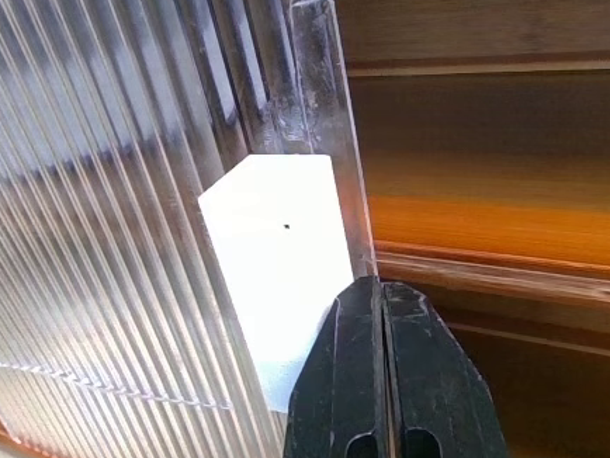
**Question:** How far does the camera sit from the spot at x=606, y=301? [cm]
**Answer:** 22.4 cm

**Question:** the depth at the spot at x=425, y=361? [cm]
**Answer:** 7.9 cm

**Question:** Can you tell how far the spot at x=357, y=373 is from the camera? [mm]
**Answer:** 79 mm

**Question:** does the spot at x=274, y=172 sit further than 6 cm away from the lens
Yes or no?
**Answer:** Yes

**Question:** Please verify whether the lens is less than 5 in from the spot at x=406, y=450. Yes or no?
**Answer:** Yes

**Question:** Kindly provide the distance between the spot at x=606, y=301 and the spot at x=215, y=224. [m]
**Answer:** 0.186 m

